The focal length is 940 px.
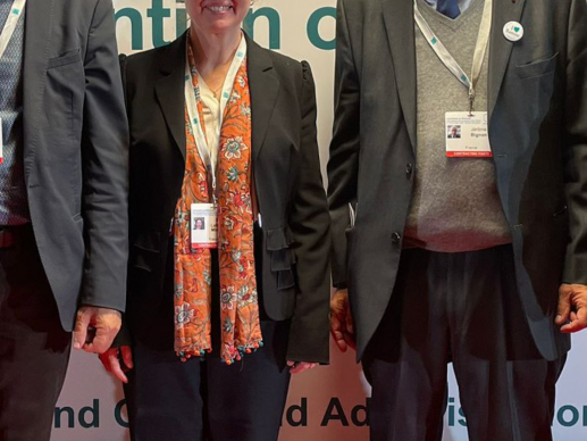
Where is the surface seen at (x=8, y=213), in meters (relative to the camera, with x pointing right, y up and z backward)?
(-0.67, 0.02, -2.17)

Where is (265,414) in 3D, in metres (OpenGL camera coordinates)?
(-0.08, -0.50, -2.45)

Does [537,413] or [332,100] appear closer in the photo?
[537,413]

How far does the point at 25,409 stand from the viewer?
227cm

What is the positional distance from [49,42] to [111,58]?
0.16 metres

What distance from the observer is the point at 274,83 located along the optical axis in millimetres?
2439

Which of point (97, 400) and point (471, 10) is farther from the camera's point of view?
point (97, 400)

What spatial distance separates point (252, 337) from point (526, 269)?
27.3 inches

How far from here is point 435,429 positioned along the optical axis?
2.52 metres

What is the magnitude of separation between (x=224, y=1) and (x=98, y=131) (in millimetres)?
454

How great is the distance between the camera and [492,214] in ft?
7.68

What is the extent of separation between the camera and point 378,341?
2451 millimetres

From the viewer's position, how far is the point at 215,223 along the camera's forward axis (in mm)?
2373

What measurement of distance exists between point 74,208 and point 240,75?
0.56 meters

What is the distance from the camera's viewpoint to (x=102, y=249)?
7.38ft

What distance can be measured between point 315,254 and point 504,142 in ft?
1.81

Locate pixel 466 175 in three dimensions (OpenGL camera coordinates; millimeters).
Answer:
(423, 112, -2337)

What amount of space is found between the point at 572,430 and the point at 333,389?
2.66ft

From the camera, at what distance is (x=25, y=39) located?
219 cm

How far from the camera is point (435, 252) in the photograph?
2.41 metres
